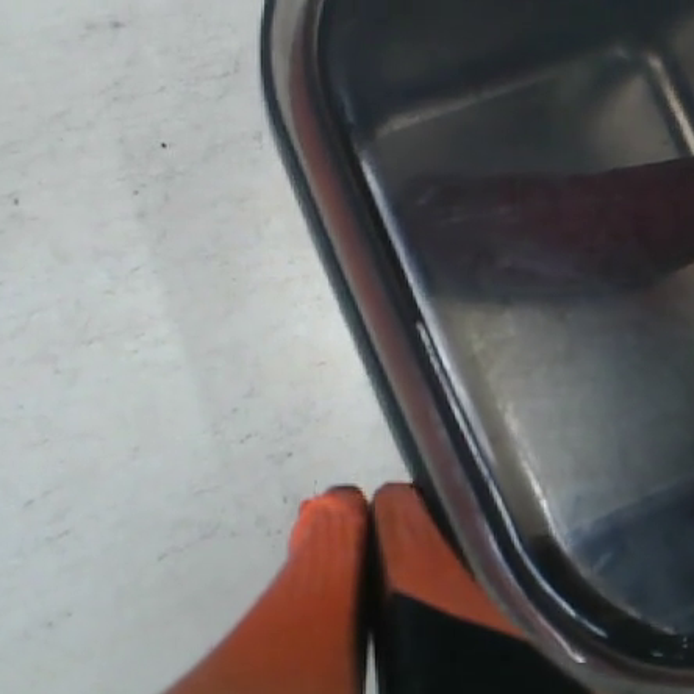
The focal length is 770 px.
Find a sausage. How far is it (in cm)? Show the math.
Location: (574, 219)
Edges: (574, 176), (582, 293)
Span in the image = sqrt((582 - 574)^2 + (293 - 176)^2) = 117 px
True span: about 3.0 cm
Depth = focal length * true span / span in the image = 770 * 3.0 / 117 = 19.7 cm
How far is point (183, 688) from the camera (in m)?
0.067
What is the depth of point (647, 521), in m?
0.194
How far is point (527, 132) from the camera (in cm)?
20.9
